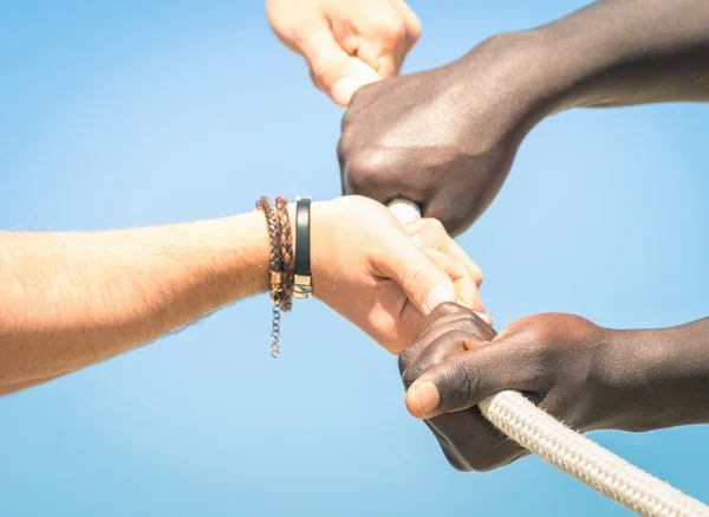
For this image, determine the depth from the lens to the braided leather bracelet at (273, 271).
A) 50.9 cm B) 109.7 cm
B
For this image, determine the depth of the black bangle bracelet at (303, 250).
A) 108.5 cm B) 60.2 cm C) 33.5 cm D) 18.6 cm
A
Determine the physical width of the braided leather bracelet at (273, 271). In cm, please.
0.8 cm
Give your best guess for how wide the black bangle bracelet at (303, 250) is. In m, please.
0.008 m
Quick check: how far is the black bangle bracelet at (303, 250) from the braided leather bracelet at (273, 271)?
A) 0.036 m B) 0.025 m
B
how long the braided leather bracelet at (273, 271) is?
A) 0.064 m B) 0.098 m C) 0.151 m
B
